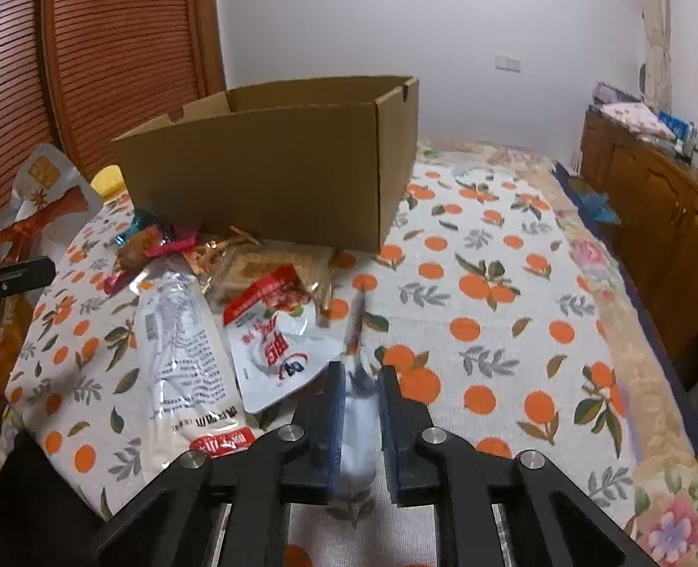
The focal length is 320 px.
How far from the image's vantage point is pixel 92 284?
0.265 m

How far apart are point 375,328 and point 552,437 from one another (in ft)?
0.418

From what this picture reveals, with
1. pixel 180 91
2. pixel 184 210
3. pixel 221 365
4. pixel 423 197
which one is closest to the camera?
pixel 221 365

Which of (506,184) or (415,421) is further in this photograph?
(506,184)

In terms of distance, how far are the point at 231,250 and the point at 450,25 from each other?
80.11 inches

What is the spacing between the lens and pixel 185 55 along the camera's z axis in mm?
926

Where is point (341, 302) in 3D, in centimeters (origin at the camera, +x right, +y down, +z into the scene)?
(-0.5, 1.3, 22.3)

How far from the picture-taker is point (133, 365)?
0.615 feet

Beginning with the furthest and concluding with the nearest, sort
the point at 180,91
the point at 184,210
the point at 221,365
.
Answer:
the point at 180,91, the point at 184,210, the point at 221,365

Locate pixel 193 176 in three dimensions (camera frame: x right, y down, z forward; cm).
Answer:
(-14.4, -9.9, 26.1)

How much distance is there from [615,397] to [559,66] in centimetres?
218.9

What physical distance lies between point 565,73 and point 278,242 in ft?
7.201

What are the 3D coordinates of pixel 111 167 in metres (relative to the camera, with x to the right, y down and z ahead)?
(-0.622, -0.304, 0.632)

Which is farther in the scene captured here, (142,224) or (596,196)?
(596,196)

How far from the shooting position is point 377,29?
1.526 metres

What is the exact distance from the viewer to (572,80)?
4.465 feet

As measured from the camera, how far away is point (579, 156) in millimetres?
1643

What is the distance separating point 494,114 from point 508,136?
0.184 metres

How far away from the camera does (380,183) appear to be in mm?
224

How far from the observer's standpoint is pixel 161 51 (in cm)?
80.3

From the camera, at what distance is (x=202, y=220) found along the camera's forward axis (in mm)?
299

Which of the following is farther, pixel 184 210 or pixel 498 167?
pixel 498 167

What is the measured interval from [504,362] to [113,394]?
258 millimetres
